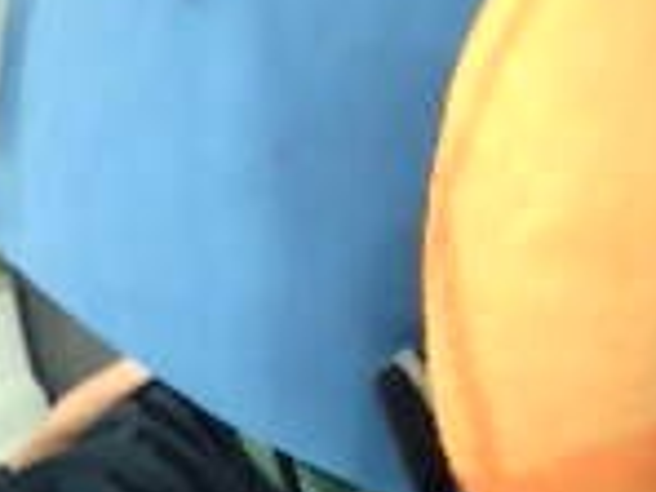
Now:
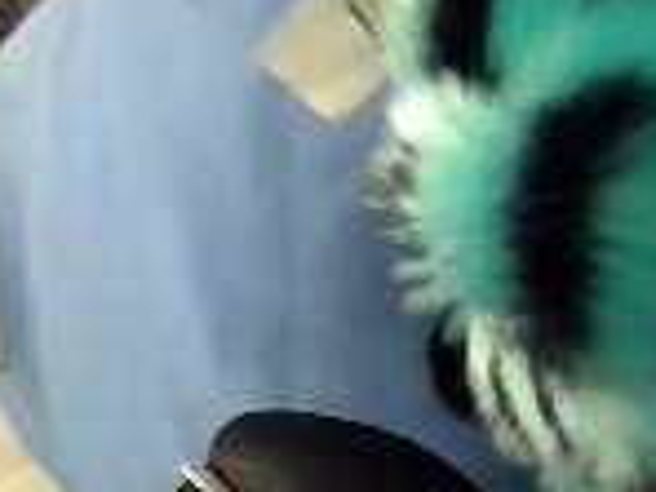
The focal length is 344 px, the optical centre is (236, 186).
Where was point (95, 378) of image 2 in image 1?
out of view
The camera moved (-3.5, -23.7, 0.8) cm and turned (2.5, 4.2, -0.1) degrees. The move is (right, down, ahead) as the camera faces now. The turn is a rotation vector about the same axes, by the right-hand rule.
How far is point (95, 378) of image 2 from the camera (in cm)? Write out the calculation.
Match in image 1: out of view, so can't triangulate
Depth ~ 16.7 cm
